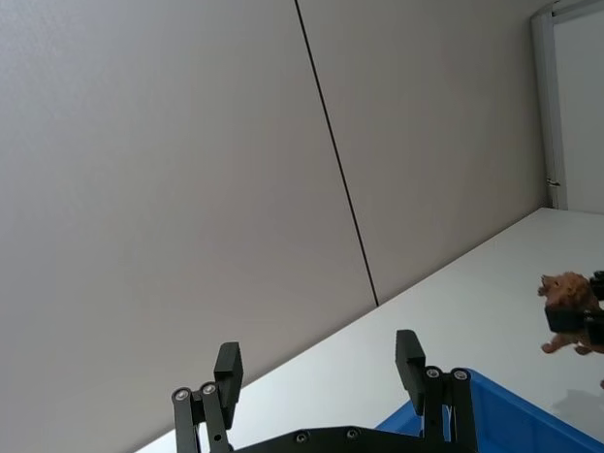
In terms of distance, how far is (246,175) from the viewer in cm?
48.1

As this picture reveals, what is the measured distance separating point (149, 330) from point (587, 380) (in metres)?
0.47

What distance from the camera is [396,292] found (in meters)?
0.62

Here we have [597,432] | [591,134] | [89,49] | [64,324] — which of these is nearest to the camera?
[597,432]

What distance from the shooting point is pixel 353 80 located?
52.5 centimetres

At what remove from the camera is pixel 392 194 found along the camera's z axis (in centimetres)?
58.6

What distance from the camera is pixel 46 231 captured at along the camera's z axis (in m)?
0.40

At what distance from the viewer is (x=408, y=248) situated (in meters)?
0.62

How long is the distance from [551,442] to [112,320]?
433 mm

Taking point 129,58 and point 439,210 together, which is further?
point 439,210

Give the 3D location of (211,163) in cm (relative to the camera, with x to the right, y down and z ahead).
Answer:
(-10.8, -7.6, 46.0)

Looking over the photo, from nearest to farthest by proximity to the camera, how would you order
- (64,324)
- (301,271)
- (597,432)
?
1. (597,432)
2. (64,324)
3. (301,271)

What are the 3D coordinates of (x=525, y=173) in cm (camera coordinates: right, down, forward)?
(42.3, -10.1, 71.1)

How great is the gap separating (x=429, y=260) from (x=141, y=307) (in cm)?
45.2

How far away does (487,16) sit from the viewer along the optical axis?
60.4cm

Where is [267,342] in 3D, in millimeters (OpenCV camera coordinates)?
(-48, 161, 532)

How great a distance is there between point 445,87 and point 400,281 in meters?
0.32

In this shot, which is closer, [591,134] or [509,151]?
[591,134]

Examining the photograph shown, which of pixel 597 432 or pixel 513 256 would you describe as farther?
pixel 513 256

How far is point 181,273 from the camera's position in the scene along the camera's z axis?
18.32 inches

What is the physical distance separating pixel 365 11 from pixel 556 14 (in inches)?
12.84

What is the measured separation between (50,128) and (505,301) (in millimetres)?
588

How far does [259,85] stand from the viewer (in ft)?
1.54
